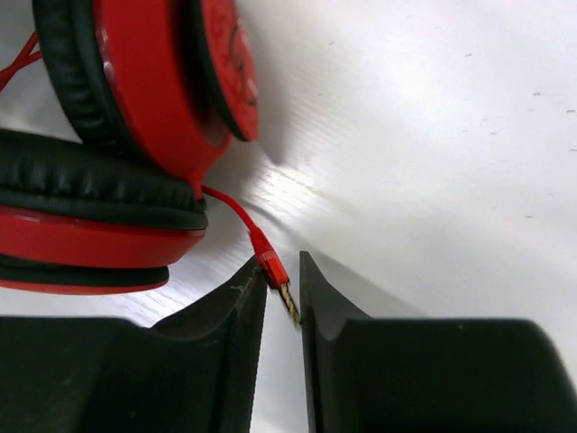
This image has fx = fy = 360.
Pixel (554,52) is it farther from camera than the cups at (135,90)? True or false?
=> True
